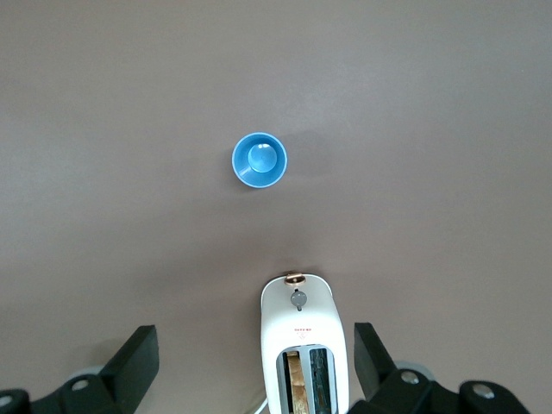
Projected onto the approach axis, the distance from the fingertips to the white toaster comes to 32.1 cm.
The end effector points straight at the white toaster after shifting 5.3 cm right and 18.6 cm down.
